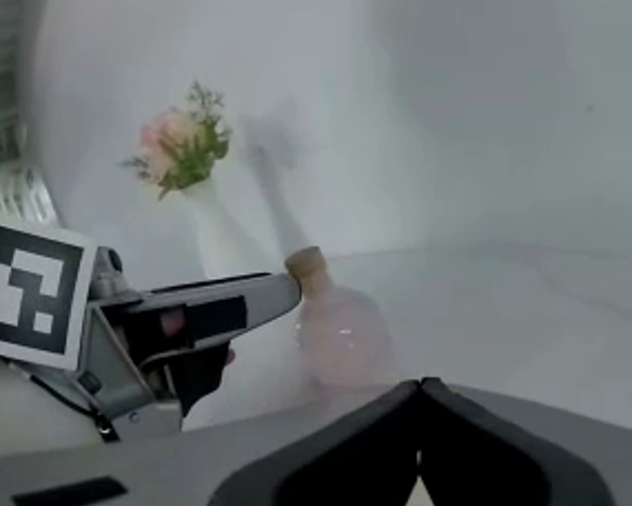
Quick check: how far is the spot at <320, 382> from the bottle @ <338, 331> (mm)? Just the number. 54
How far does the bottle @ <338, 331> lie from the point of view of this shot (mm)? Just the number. 262
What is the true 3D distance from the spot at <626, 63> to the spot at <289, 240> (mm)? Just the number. 578
